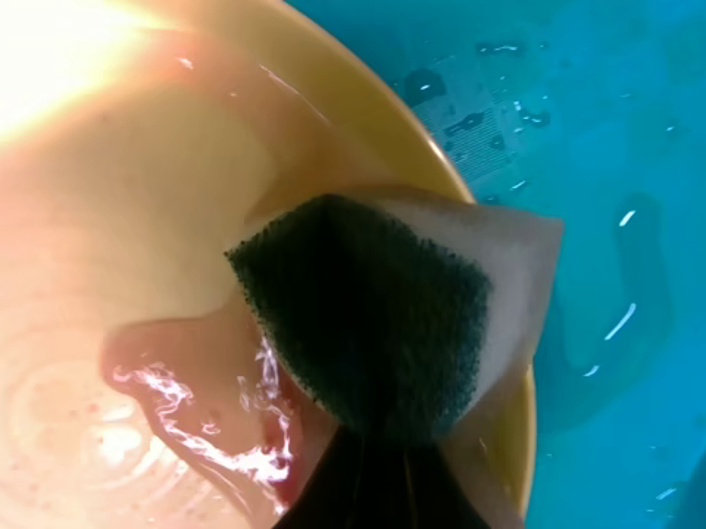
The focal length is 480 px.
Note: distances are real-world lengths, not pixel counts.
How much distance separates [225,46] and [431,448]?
0.267ft

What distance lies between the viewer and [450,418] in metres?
0.080

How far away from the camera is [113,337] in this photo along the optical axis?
103 millimetres

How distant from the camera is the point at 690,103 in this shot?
97 mm

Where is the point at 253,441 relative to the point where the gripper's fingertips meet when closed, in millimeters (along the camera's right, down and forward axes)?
(-27, 5, 12)

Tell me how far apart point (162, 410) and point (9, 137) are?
0.063m

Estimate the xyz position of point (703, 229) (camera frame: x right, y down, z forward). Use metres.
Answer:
(0.080, -0.008, 0.103)

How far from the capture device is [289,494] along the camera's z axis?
0.108 metres

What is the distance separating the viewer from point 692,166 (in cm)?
10.0

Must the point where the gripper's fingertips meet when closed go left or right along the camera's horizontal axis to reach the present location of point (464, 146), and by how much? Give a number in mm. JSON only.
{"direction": "right", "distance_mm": 18}

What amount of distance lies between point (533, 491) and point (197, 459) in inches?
3.16

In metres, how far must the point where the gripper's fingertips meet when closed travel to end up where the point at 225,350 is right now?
0.037

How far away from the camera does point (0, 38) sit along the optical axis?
0.092 m

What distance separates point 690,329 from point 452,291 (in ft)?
0.245

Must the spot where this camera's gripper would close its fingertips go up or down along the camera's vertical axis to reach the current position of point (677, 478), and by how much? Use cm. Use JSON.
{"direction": "down", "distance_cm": 2.0}

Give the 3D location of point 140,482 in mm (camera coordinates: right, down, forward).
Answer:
(-47, 49, 109)

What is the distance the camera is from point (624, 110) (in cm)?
9.7

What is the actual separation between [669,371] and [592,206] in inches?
1.81

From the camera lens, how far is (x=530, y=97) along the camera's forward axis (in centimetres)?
9.6

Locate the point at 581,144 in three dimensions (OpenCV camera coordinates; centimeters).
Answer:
(4.9, -2.5, 9.8)

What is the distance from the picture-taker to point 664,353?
108 mm

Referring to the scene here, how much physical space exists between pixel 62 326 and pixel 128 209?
0.095 feet
